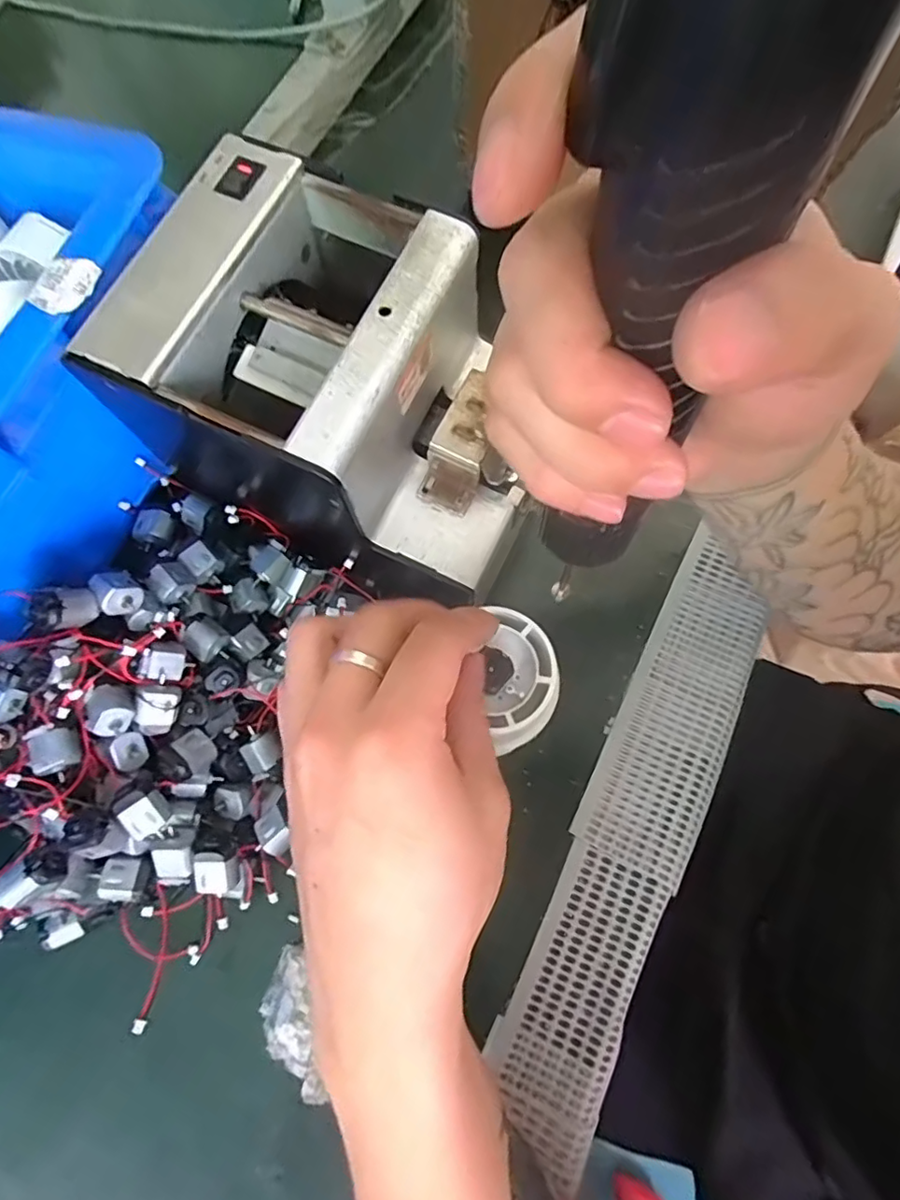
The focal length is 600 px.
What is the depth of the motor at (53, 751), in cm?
27.4
